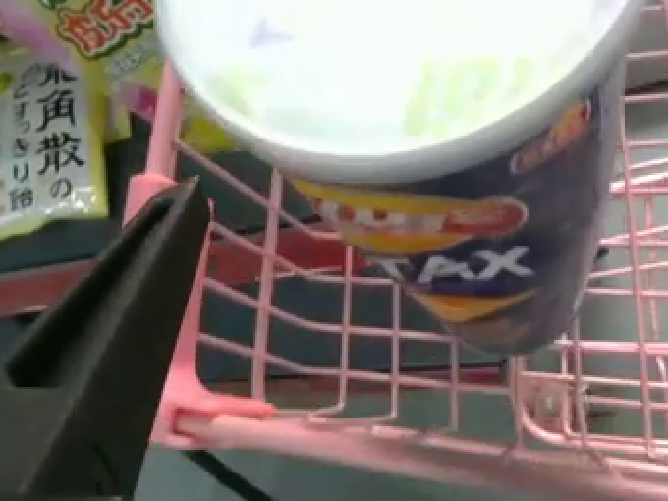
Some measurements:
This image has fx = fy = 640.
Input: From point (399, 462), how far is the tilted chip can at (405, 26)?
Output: 11.4 cm
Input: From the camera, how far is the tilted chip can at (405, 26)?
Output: 7.4 cm
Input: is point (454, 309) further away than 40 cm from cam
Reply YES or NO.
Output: NO
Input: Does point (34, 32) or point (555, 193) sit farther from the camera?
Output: Point (34, 32)
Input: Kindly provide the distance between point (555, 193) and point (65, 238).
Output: 49.0 cm
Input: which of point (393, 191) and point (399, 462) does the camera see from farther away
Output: Point (399, 462)
